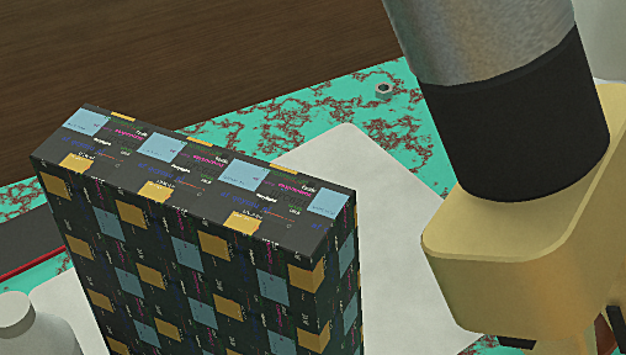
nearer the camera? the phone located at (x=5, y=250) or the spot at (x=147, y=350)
spot at (x=147, y=350)
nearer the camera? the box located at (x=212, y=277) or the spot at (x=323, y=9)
box located at (x=212, y=277)
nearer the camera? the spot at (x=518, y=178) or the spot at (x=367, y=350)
spot at (x=518, y=178)
